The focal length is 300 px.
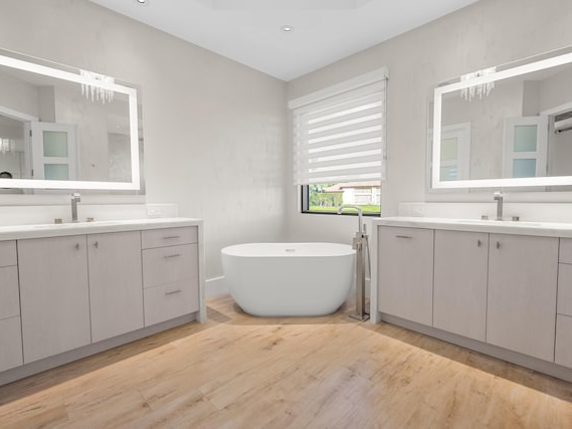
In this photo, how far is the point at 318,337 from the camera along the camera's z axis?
2.16 meters

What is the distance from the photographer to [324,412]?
1.40 meters

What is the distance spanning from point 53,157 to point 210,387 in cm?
188

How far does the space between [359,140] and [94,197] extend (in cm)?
238

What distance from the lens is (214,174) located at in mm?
3089

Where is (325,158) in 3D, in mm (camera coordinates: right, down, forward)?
(438, -625, 3366)

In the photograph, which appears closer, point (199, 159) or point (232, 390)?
point (232, 390)

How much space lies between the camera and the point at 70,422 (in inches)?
54.0

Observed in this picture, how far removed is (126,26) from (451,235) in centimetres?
291

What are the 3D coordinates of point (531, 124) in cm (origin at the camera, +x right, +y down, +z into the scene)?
(166, -61, 202)

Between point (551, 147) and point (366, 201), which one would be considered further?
point (366, 201)

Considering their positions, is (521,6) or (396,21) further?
(396,21)

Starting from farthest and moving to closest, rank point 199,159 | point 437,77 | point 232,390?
point 199,159, point 437,77, point 232,390

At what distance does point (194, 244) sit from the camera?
240 cm

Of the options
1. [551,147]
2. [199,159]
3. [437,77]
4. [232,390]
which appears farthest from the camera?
[199,159]

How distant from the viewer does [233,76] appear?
10.5ft

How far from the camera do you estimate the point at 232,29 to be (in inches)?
104

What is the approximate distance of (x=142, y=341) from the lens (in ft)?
7.06

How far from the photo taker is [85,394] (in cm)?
157

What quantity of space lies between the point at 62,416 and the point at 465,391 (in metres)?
1.94

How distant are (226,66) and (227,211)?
1.49 metres

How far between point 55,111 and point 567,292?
131 inches

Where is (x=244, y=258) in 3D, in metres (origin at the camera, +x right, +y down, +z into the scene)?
(-0.33, 0.36, 2.46)
